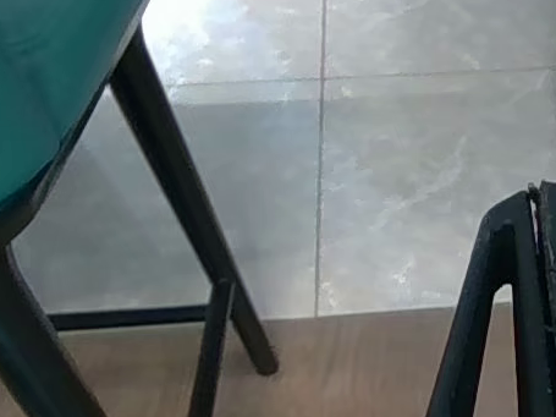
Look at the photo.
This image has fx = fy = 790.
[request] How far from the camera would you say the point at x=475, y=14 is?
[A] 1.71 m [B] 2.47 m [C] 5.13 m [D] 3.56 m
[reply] A
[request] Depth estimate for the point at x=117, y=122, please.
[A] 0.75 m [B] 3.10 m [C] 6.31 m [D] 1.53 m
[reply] D
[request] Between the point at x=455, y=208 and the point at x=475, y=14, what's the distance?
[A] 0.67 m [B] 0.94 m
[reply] A
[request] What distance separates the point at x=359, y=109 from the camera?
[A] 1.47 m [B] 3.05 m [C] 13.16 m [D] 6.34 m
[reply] A
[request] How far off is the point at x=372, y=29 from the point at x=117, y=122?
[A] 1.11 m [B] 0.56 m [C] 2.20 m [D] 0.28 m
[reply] B
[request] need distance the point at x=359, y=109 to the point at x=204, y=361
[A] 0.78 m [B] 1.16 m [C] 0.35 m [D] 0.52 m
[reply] A
